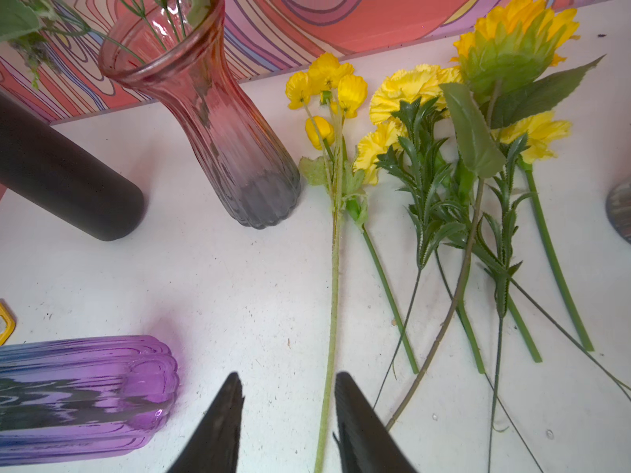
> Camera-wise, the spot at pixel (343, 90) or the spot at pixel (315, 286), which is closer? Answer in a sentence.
The spot at pixel (315, 286) sits closer.
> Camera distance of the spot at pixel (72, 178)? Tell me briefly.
About 30.5 cm from the camera.
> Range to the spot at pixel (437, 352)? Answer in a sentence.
The depth is 25.9 cm.
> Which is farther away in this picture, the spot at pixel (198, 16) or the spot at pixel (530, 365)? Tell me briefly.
The spot at pixel (530, 365).
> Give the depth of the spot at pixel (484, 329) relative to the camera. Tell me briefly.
Looks like 25.9 cm.
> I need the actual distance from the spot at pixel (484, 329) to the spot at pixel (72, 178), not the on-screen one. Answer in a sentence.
It's about 48.7 cm.
